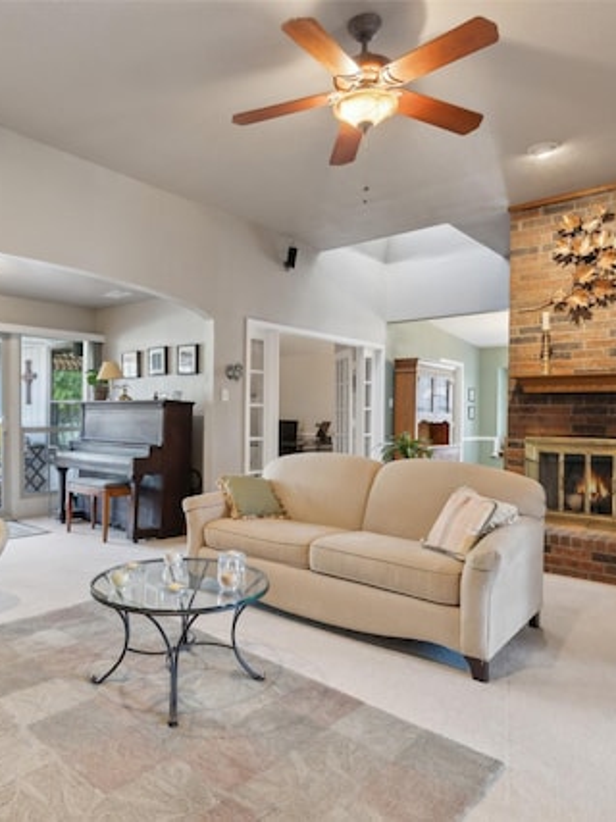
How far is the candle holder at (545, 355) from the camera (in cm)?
480.9
